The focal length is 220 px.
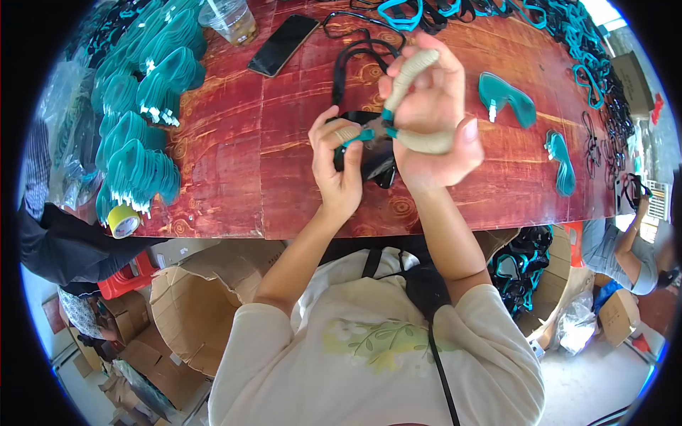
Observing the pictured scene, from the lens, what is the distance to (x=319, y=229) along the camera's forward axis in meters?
0.304

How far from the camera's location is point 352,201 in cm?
27.1

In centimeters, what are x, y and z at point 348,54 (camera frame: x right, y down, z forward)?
(-0.8, -28.6, 30.3)

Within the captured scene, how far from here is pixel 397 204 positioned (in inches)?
13.99

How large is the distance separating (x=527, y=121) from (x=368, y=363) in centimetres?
51.0

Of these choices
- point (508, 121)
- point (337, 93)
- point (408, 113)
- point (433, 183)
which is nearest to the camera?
point (433, 183)

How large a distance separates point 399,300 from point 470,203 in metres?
0.215

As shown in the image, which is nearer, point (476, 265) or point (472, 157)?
point (472, 157)

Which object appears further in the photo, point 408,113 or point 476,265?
point 476,265

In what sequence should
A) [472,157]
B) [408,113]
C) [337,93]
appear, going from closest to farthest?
[472,157] < [408,113] < [337,93]

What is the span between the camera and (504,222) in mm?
362

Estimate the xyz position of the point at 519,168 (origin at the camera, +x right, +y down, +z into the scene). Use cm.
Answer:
(34.7, -10.5, 34.9)

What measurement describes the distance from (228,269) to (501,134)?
808 millimetres

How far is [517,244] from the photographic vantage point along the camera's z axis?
61.5cm

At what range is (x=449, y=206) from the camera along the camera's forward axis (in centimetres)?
23.0

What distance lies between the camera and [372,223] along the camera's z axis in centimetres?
36.1

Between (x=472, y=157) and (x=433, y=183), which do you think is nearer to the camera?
(x=472, y=157)

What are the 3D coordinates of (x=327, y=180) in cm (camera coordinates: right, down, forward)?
(-3.0, -4.3, 24.7)

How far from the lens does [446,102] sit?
14.6 cm

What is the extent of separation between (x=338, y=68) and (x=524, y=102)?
0.380 m

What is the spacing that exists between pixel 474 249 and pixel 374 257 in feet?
0.662

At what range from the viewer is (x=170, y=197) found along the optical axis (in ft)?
1.094

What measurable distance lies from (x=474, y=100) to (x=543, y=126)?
21.6cm
